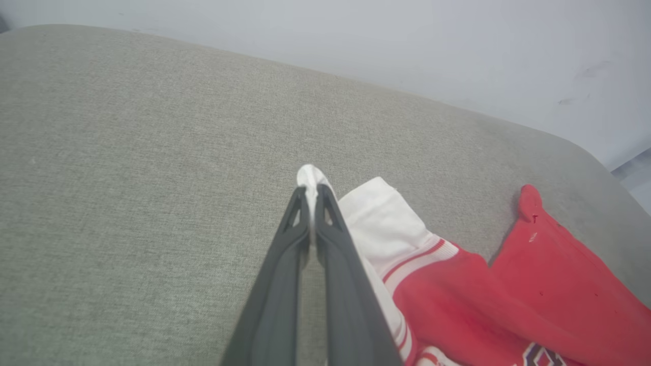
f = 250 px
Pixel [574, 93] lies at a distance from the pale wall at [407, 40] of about 0.522 m.
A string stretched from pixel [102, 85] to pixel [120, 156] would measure 0.111 m.
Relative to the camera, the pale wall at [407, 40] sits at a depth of 0.554 m.
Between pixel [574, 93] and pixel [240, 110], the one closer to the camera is pixel [240, 110].
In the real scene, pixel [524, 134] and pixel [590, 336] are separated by 0.363 m, point to point.
